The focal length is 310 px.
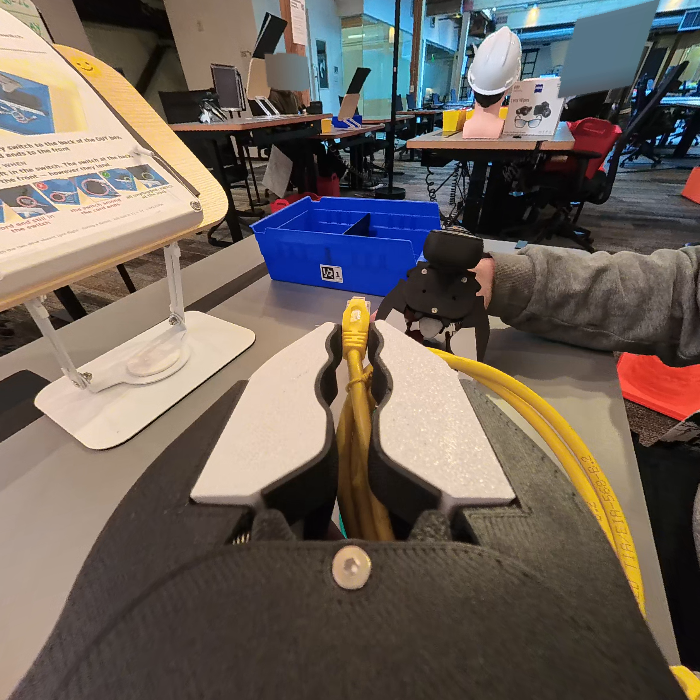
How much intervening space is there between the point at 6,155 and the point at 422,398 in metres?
0.408

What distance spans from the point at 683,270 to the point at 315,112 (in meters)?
3.173

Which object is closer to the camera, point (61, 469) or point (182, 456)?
point (182, 456)

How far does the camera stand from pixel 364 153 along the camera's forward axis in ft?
13.376

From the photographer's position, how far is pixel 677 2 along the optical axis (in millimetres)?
4642

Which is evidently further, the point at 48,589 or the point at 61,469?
the point at 61,469

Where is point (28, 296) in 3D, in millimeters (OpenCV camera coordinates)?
(-255, -43, 253)

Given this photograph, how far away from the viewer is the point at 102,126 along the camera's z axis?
1.112 ft

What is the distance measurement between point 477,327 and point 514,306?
0.321ft

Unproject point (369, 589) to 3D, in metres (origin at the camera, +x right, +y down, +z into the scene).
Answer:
(0.003, 0.036, 0.047)

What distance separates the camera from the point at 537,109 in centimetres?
152.4

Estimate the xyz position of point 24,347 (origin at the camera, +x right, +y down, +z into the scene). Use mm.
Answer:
(-474, -4, 464)

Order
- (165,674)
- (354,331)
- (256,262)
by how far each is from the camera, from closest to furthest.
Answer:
(165,674) < (354,331) < (256,262)

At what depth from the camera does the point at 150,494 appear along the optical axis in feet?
0.210

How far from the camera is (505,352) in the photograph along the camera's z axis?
397mm

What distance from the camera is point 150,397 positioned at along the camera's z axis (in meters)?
0.365

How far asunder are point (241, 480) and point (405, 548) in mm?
36

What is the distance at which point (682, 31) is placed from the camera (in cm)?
478.1

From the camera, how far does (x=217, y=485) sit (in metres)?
0.065

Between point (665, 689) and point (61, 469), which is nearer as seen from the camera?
point (665, 689)

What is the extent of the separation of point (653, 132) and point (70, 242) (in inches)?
266.62

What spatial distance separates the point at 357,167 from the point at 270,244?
13.811 ft

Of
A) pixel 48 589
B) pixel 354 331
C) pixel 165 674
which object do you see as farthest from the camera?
pixel 48 589
